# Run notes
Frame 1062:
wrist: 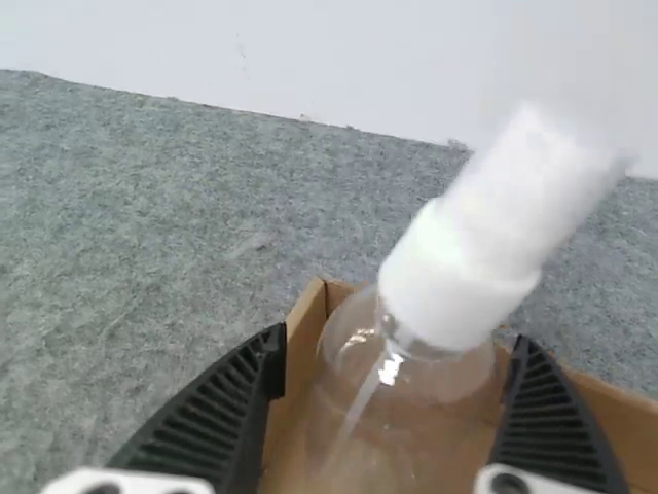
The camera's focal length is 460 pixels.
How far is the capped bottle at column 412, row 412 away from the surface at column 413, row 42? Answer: About 30.3 cm.
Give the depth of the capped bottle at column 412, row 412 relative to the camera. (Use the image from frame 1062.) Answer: About 11.5 cm.
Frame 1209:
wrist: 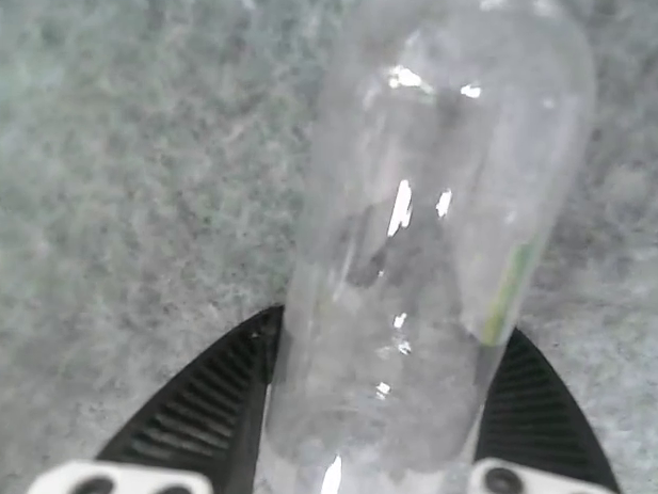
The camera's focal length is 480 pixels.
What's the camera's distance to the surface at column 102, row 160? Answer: About 10.4 cm.
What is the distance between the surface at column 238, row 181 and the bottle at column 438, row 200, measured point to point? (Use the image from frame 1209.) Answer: About 4.3 cm.
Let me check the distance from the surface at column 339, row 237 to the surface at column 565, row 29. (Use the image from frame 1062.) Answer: About 20.6 cm.
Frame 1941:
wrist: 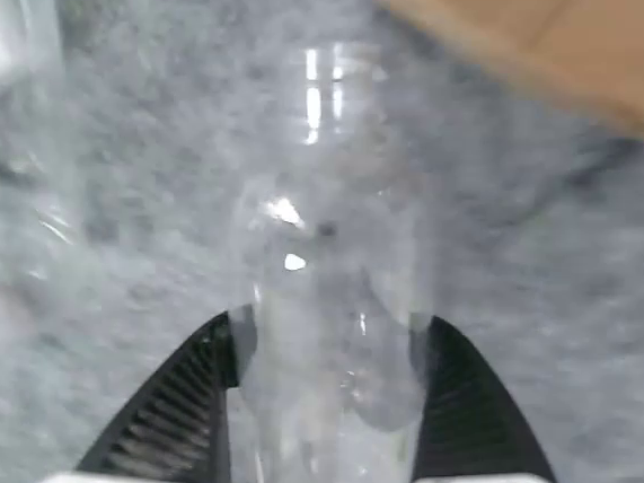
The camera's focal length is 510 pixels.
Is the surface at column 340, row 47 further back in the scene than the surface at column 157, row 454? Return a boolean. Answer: True
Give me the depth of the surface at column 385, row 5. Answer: About 10.8 cm.
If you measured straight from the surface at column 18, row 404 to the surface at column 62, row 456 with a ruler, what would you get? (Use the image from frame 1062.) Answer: About 3.8 cm.
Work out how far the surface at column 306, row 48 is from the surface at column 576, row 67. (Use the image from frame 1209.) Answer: About 5.1 cm.
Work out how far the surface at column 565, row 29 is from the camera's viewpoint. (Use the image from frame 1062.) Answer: About 31.2 cm.
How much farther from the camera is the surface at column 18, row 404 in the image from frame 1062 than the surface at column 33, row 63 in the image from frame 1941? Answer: 10.8 cm.
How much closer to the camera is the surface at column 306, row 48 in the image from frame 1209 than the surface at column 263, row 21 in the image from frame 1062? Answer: 26.7 cm.
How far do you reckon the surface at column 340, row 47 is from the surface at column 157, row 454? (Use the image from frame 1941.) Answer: About 8.8 cm.
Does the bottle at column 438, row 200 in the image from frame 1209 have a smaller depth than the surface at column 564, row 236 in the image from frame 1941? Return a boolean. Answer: True
